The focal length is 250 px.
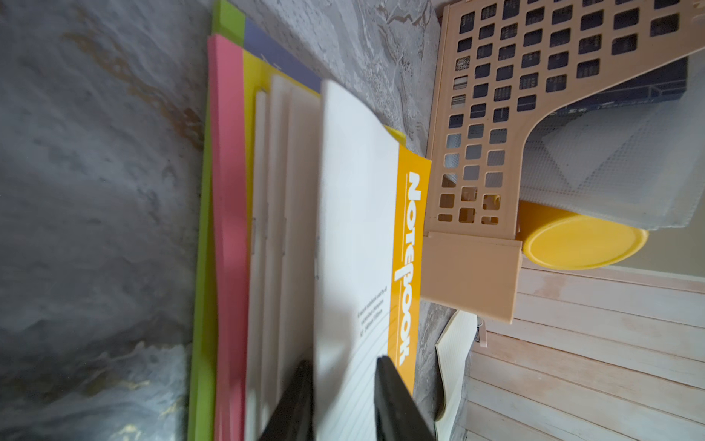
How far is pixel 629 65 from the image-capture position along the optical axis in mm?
209

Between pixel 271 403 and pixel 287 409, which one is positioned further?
pixel 271 403

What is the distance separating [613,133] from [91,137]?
1.119 ft

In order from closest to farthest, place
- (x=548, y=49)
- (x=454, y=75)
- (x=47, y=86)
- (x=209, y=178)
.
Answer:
1. (x=47, y=86)
2. (x=209, y=178)
3. (x=548, y=49)
4. (x=454, y=75)

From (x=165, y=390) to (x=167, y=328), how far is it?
0.021m

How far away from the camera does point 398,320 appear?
0.559ft

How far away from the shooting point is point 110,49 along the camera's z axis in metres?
0.071

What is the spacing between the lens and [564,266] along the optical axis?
290 mm

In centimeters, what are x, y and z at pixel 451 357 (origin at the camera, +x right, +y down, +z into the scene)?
(17.0, 22.2, 43.9)

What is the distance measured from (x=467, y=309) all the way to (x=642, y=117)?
20.6cm

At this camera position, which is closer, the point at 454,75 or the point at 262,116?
the point at 262,116

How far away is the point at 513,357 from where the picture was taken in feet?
2.349

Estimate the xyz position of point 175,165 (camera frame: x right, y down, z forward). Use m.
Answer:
(-0.061, -0.018, 0.086)

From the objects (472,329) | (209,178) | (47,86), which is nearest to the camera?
(47,86)

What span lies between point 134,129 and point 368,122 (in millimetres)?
79

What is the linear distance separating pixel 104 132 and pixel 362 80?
0.480 feet

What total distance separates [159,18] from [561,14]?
32.3 cm

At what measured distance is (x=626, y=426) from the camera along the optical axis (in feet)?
1.935

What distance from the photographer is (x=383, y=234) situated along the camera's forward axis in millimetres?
132

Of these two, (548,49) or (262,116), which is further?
(548,49)

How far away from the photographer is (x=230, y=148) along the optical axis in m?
0.083

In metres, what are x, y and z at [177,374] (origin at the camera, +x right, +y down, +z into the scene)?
(-0.064, 0.052, 0.089)

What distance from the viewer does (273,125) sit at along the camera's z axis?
3.41 inches
